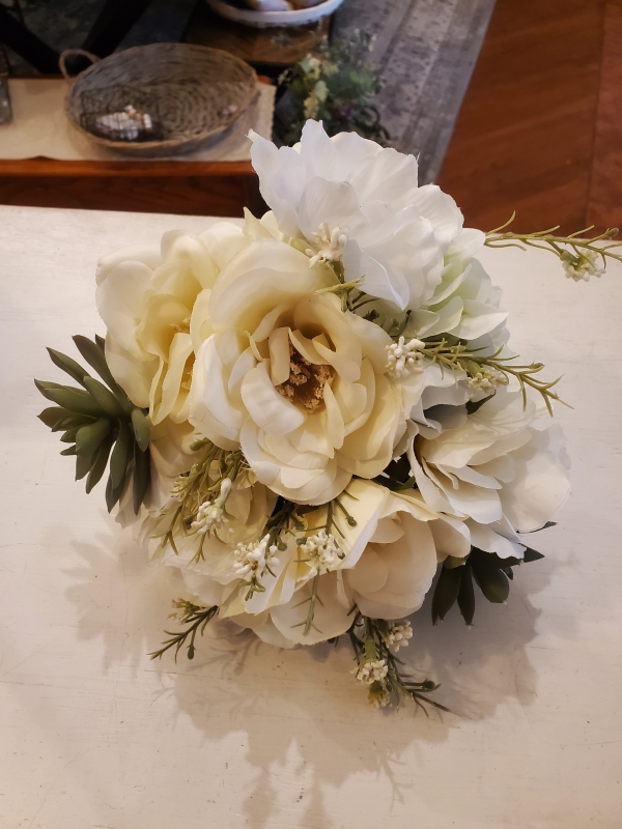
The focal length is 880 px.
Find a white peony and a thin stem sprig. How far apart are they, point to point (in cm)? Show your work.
White peony: at (293, 376), depth ~ 41.3 cm
Thin stem sprig: at (495, 363), depth ~ 40.9 cm
Gap across the image ~ 9.3 cm
Depth gap = 41.3 - 40.9 = 0.4 cm
Distance = sqrt(gap across the image**2 + depth gap**2) = sqrt(9.3**2 + 0.4**2) = 9.3 cm
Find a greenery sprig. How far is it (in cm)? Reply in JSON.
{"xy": [99, 424], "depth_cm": 44.4}
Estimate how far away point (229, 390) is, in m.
0.393
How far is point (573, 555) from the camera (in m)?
0.560
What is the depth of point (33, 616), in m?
0.538
